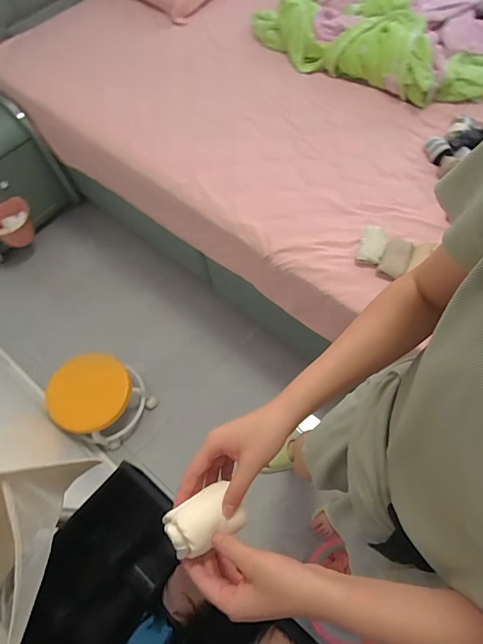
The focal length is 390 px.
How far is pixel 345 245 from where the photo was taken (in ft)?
3.317

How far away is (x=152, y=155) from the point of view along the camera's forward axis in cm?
118.3

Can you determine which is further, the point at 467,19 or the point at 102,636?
the point at 467,19

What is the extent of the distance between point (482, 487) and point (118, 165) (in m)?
1.261

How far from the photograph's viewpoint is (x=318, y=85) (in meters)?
1.318

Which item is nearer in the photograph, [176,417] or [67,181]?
[176,417]

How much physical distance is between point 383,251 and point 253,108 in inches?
28.01

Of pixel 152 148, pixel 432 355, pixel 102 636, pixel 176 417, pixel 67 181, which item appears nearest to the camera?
pixel 432 355

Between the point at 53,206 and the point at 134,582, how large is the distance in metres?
1.698

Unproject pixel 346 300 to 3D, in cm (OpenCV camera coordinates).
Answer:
(25.6, -5.1, 94.4)

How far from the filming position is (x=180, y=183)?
112.2 cm

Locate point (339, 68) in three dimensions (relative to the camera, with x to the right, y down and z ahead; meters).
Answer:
(0.319, -0.808, 1.290)

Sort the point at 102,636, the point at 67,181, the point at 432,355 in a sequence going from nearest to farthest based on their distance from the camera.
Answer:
the point at 432,355, the point at 102,636, the point at 67,181

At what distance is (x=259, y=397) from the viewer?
1528 millimetres

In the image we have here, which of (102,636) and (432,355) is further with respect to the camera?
(102,636)

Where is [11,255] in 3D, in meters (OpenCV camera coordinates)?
(-1.012, -0.288, 1.840)

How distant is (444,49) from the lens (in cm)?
124.7

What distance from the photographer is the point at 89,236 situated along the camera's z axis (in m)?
1.812

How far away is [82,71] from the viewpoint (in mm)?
1428

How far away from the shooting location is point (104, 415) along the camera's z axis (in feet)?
4.083

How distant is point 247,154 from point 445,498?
3.525 feet

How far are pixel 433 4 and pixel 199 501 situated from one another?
169.3 centimetres

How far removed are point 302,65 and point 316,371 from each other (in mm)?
1317
